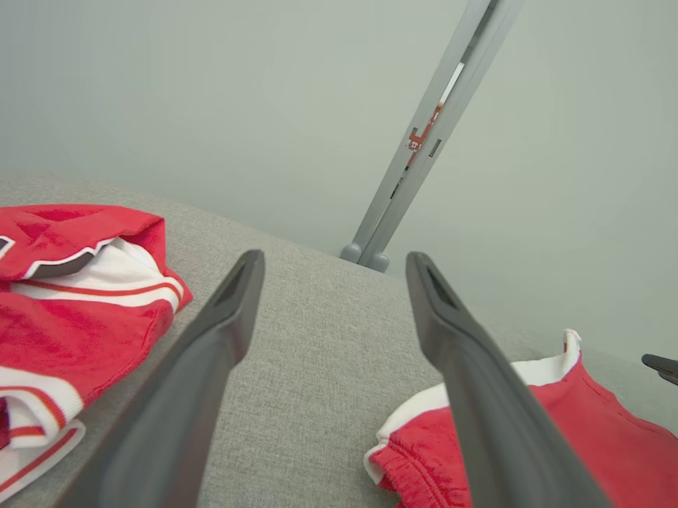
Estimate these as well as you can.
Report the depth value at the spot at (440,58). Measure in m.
0.560 m
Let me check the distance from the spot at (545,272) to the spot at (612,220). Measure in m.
0.169 m
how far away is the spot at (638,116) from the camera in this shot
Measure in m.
0.621 m
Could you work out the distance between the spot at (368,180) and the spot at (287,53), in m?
0.263 m
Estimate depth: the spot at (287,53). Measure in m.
0.545 m
